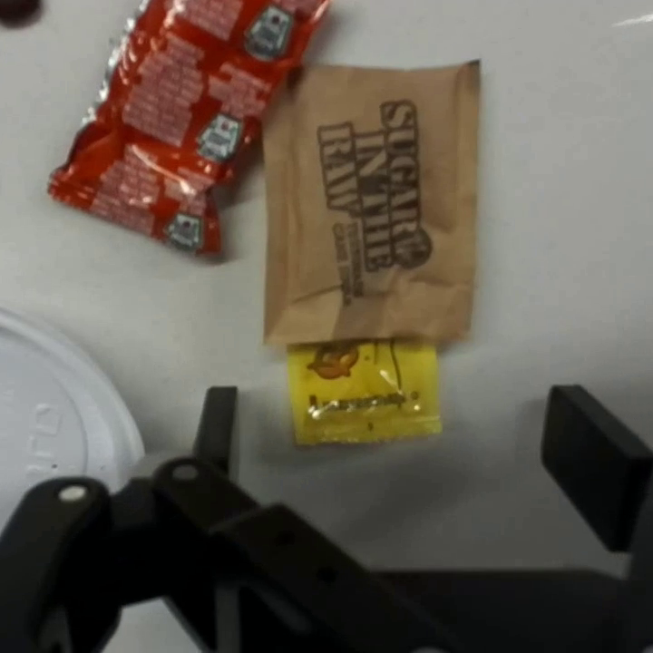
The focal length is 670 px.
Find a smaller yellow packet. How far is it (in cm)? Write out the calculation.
Position in the image: (363, 382)
Endpoints: (291, 396), (437, 386)
Apparent size = sqrt((437 - 291)^2 + (396 - 386)^2) = 146 px
Actual size ≈ 3.6 cm
Depth = focal length * actual size / apparent size = 670 * 3.6 / 146 = 16.5 cm
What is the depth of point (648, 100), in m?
0.158
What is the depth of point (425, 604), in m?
0.086
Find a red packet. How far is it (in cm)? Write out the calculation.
Position in the image: (206, 55)
Endpoints: (108, 62), (260, 129)
Apparent size = sqrt((260 - 108)^2 + (129 - 62)^2) = 166 px
Actual size ≈ 3.4 cm
Depth = focal length * actual size / apparent size = 670 * 3.4 / 166 = 13.7 cm
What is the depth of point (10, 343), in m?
0.152
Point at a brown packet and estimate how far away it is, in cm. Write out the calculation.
Position in the image: (371, 132)
Endpoints: (372, 68), (373, 337)
Apparent size = sqrt((373 - 372)^2 + (337 - 68)^2) = 269 px
Actual size ≈ 5.8 cm
Depth = focal length * actual size / apparent size = 670 * 5.8 / 269 = 14.4 cm
